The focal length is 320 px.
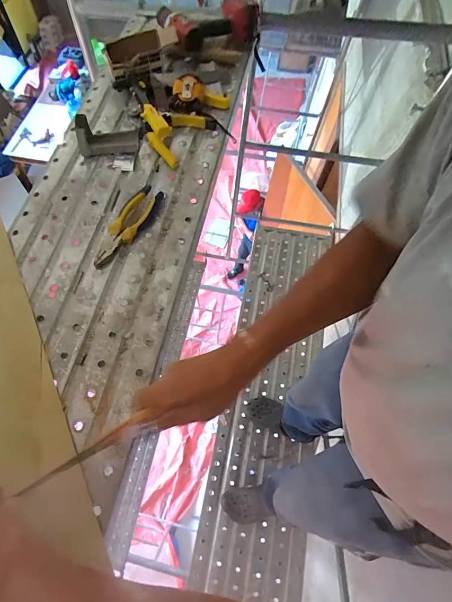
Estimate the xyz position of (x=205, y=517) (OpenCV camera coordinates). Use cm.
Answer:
(-8.2, 77.5, 109.4)

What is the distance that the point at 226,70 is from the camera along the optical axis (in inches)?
34.96

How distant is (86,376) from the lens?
0.50 meters

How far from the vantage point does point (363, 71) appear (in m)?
2.27

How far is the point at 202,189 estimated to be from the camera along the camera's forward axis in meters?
0.69

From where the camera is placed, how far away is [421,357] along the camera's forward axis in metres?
0.26

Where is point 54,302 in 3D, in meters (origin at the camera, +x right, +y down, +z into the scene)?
(-0.318, 0.004, 0.552)

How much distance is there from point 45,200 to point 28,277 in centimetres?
19.2

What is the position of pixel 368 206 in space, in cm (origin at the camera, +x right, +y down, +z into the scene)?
(14.6, -9.9, 37.7)

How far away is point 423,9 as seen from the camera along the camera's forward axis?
5.473 feet

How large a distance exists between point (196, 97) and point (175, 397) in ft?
2.33

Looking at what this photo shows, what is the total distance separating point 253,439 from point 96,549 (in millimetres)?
907

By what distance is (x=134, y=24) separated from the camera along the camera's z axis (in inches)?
37.67

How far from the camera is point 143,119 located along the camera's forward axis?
75.0cm

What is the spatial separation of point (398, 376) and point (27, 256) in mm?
627

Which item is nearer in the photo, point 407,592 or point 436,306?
point 436,306

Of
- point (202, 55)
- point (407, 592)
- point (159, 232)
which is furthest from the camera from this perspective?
point (407, 592)

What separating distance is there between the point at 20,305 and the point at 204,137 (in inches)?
21.45

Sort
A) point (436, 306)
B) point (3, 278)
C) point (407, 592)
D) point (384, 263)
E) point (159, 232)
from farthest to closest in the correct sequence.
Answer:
point (407, 592), point (159, 232), point (3, 278), point (384, 263), point (436, 306)

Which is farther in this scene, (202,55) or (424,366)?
(202,55)

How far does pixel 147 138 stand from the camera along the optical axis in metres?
0.74

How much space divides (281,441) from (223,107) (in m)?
1.11

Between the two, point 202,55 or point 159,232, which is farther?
point 202,55
